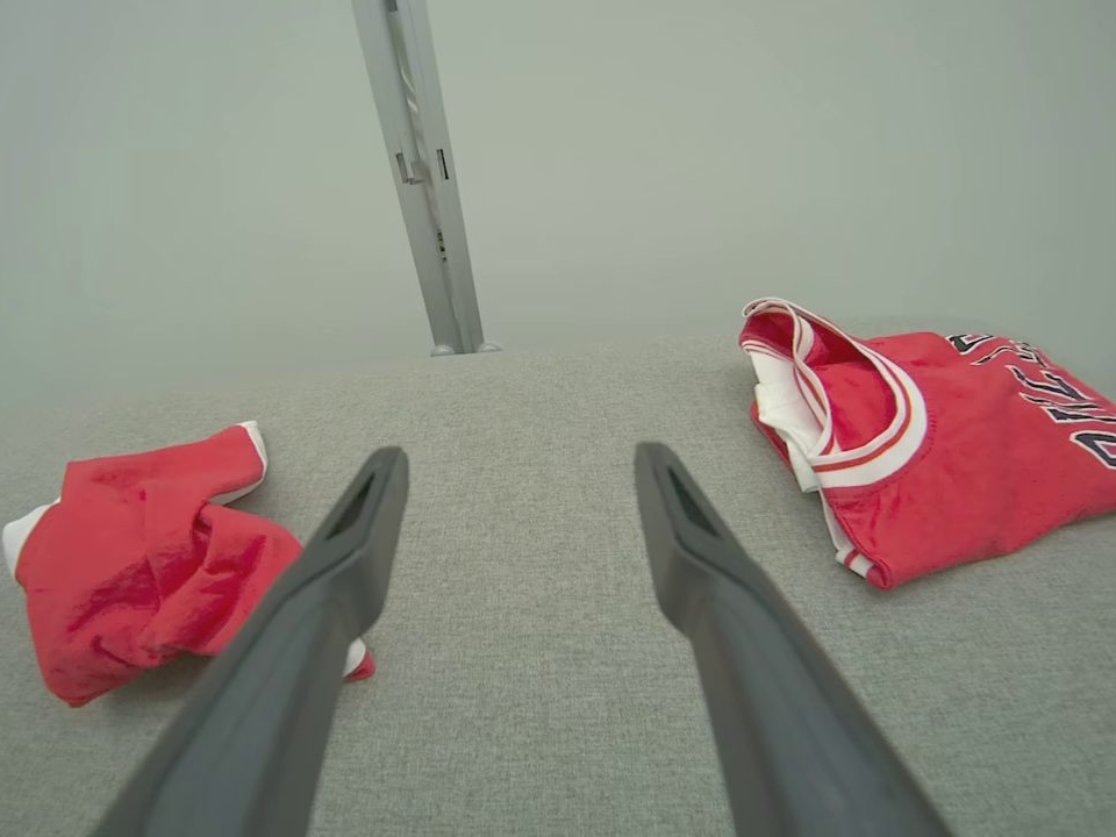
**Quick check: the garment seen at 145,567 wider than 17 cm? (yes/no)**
No.

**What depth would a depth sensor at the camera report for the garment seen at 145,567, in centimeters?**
24.7

